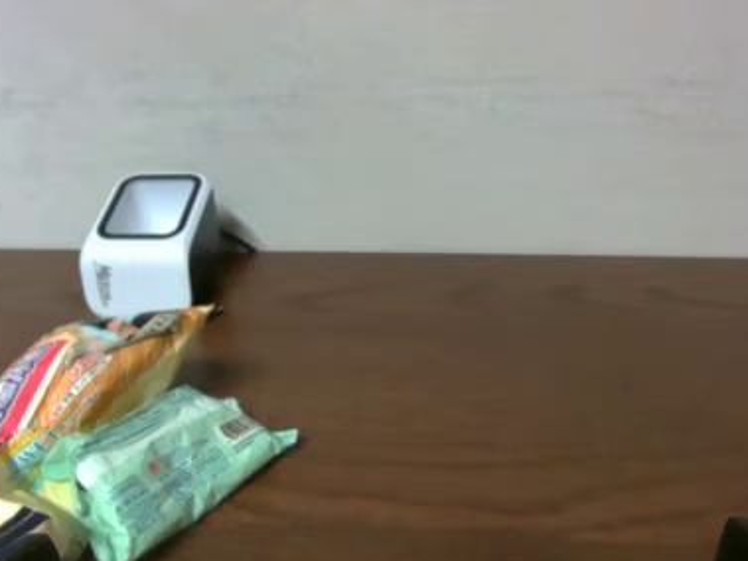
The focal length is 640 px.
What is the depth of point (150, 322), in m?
0.369
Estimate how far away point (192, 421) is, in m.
0.343
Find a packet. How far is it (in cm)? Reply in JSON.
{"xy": [158, 463], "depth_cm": 31.3}
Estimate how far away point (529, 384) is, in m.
0.420
